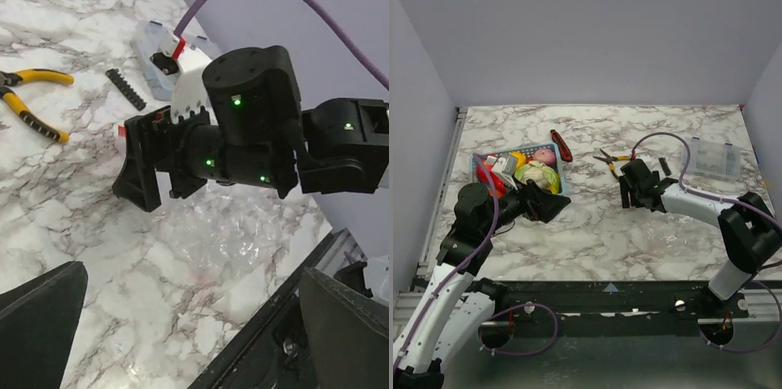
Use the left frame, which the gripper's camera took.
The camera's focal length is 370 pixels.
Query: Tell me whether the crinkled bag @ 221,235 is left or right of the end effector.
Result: Hmm, right.
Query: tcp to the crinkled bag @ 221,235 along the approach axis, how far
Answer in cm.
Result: 28.9 centimeters in the pointing direction.
